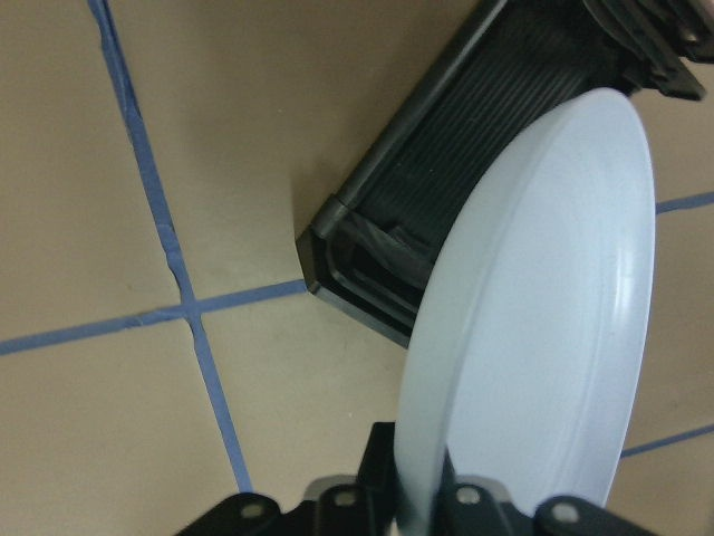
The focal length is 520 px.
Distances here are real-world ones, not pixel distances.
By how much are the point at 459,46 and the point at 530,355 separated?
19.4 cm

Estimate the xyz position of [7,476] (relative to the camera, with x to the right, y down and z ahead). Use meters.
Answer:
(-0.250, 0.146, 0.365)

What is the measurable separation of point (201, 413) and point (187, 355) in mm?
49

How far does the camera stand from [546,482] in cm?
22.3

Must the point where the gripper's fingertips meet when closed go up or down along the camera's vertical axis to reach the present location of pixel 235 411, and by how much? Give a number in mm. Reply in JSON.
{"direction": "down", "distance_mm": 47}

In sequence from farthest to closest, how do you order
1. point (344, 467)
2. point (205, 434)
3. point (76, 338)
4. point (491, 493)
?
point (344, 467)
point (205, 434)
point (76, 338)
point (491, 493)

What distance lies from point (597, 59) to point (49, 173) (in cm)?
33.8

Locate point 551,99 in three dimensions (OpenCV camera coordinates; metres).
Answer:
(0.120, -0.107, 0.325)

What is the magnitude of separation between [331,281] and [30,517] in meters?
0.304

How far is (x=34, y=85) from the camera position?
28.1cm

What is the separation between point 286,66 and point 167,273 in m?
0.149

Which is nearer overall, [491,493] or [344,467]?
[491,493]

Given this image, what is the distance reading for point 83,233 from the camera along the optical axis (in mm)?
315

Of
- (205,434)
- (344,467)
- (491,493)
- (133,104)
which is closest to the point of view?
(491,493)

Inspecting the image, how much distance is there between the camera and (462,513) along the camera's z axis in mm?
106

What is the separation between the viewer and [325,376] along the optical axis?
390 millimetres

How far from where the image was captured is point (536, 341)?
0.669 ft

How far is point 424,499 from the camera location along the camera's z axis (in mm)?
121

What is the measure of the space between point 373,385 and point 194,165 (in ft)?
0.683

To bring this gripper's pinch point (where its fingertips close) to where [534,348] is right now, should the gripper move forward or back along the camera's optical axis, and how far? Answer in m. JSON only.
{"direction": "forward", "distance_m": 0.044}

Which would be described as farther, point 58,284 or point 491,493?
point 58,284

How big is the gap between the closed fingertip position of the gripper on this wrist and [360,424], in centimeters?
26.2

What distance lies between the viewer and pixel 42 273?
31.9cm

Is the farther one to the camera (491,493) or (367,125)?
(367,125)

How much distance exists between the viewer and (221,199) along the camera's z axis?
1.066 feet

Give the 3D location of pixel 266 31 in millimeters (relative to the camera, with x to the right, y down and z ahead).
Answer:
(-54, -136, 295)

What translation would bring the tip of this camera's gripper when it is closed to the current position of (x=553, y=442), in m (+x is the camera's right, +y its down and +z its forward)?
(0.071, 0.017, 0.063)
